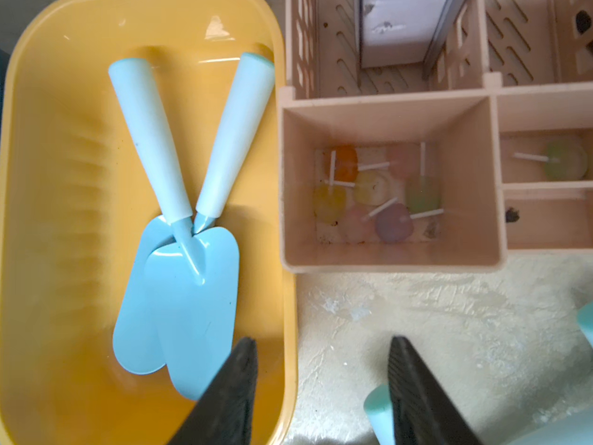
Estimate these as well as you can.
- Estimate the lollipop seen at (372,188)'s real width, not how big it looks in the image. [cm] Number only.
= 2.3
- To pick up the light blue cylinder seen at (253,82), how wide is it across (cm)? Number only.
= 2.2
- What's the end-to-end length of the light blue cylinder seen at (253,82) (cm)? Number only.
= 11.1
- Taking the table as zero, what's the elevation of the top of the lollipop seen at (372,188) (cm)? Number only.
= 1.6
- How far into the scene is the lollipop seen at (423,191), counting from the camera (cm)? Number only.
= 19.8
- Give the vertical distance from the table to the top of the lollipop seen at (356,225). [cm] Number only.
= 1.5
